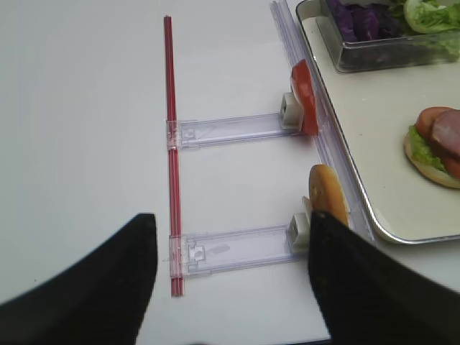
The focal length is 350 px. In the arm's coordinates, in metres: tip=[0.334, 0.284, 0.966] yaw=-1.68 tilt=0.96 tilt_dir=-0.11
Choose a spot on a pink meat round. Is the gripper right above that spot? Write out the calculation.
Pink meat round: pixel (446, 127)
Where the gripper would land: (231, 329)
Error right in the image: about 0.218 m
Error up in the image: about 0.176 m
Image right, in the arm's axes = (cos(yaw), sin(yaw)) = (cos(-1.68), sin(-1.68)) = (-0.109, -0.994)
Image up, in the arm's axes = (-sin(yaw), cos(yaw)) = (0.994, -0.109)
Move = error right * image right + error up * image up = 0.218 * (-0.109, -0.994) + 0.176 * (0.994, -0.109) = (0.151, -0.236) m
New position = tip + move = (0.334, 0.284) + (0.151, -0.236) = (0.485, 0.048) m
Length of the move = sqrt(0.151^2 + (-0.236)^2) = 0.280 m
Lined up (within 0.02 m)? 0.280 >= 0.02, so no
